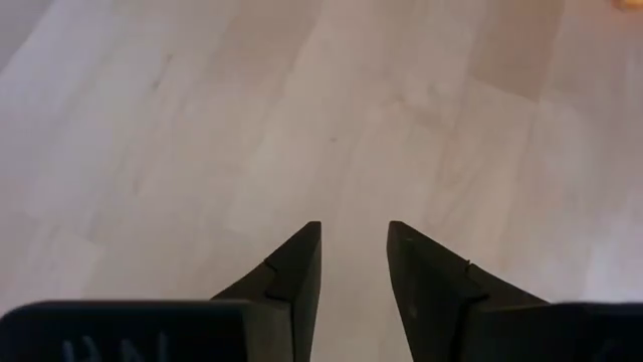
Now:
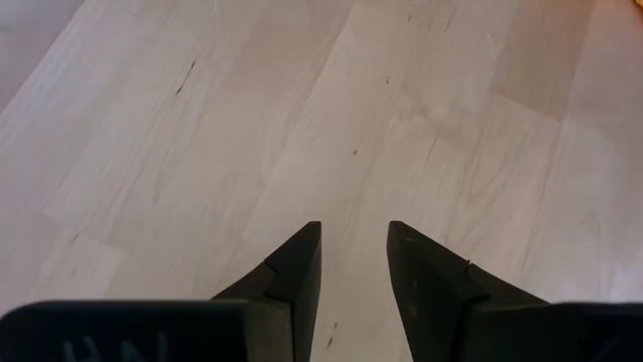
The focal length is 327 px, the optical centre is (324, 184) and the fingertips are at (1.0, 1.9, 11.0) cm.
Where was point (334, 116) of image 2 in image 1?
[311, 104]
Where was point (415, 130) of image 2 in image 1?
[393, 116]
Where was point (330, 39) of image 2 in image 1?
[307, 28]
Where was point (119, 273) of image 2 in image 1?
[97, 268]
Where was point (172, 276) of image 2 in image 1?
[152, 271]
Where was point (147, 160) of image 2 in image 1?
[124, 154]
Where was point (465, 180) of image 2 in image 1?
[443, 165]
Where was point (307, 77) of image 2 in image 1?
[285, 66]
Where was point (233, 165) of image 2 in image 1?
[211, 157]
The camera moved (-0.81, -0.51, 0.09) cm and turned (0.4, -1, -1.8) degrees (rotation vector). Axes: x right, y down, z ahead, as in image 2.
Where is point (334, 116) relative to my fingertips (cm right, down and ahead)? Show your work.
Same point in image 1: (311, 104)
Lens distortion: small
Corrected for the turn = (311, 104) rotated by (-0.4, 1, 1.8) degrees = (319, 106)
Parallax in x = 319 - 334 = -15 px
Pixels from centre = 319 - 324 = -5 px
Depth = (focal length × move right - pixels from centre × move ahead) / parallax = (327 × (-0.81) - (-5) × 0.09) / (-15) = (-264.87 - (-0.45)) / (-15) = -264.42 / (-15) = 17.6 cm
Right of the camera = (x - centre x) × depth / focal length = (334 - 324) × 17.6 / 327 = 0.5 cm
Down from the camera = (y - centre y) × depth / focal length = (116 - 184) × 17.6 / 327 = -3.7 cm
Offset = (right, down, depth) - fingertips = (0.5, -3.7, 17.6) - (1.0, 1.9, 11.0) = (-0.5, -5.6, 6.6) cm
Between the fingers? no
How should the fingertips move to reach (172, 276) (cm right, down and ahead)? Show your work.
Same point in image 1: (152, 271)
Lens distortion: small
Corrected for the turn = (152, 271) rotated by (-0.4, 1, 1.8) degrees = (156, 267)
Parallax in x = 156 - 172 = -16 px
Pixels from centre = 156 - 324 = -168 px
Depth = (focal length × move right - pixels from centre × move ahead) / parallax = (327 × (-0.81) - (-168) × 0.09) / (-16) = (-264.87 - (-15.12)) / (-16) = -249.75 / (-16) = 15.6 cm
Right of the camera = (x - centre x) × depth / focal length = (172 - 324) × 15.6 / 327 = -7.3 cm
Down from the camera = (y - centre y) × depth / focal length = (276 - 184) × 15.6 / 327 = 4.4 cm
Offset = (right, down, depth) - fingertips = (-7.3, 4.4, 15.6) - (1.0, 1.9, 11.0) = (-8.3, 2.5, 4.6) cm
Between the fingers? no
